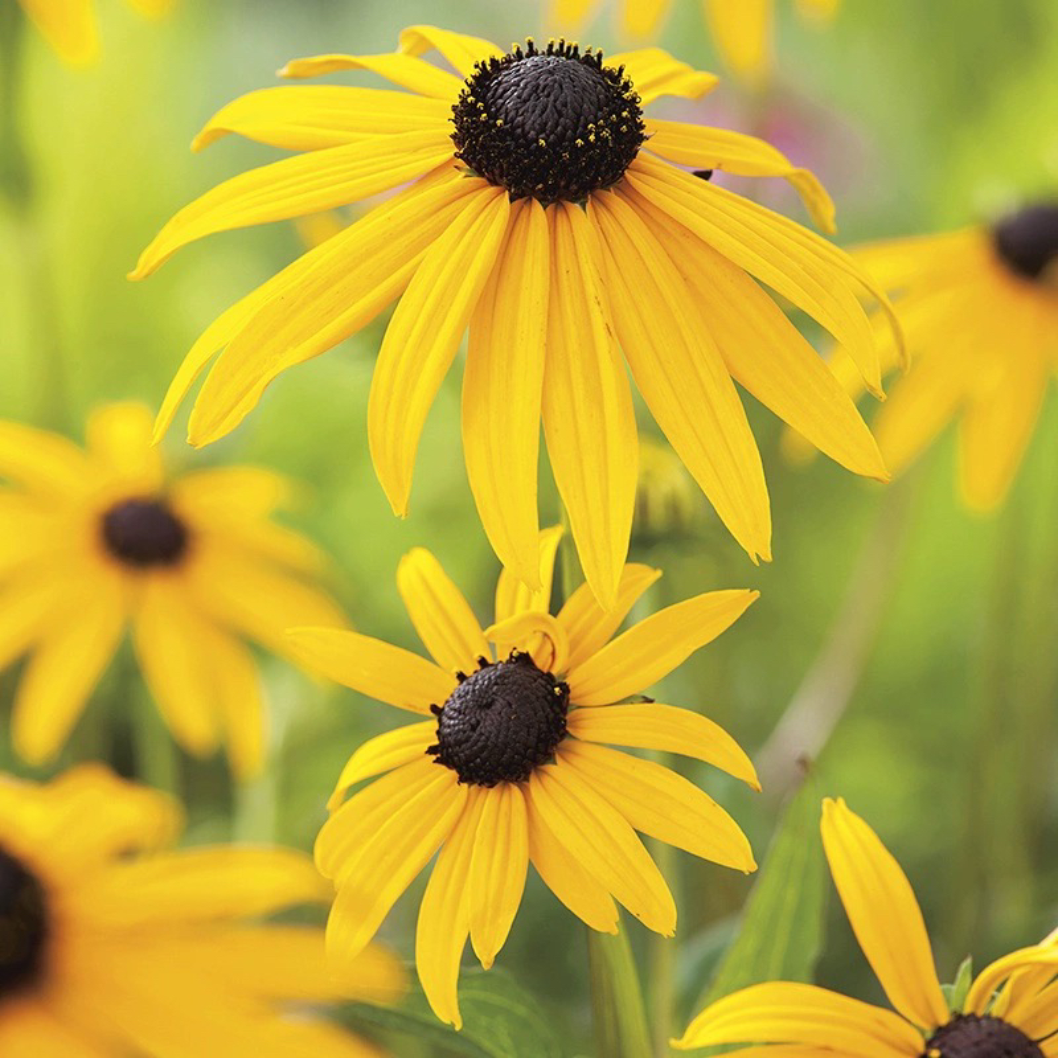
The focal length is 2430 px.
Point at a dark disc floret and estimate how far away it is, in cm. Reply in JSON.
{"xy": [548, 122], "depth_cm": 23.1}
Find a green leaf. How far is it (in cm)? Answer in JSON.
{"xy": [780, 906], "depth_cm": 25.2}
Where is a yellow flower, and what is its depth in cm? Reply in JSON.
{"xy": [536, 281], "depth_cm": 22.3}
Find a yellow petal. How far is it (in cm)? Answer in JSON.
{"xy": [587, 405], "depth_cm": 22.0}
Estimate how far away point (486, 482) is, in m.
0.218
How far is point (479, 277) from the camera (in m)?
0.222
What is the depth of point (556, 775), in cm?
22.5
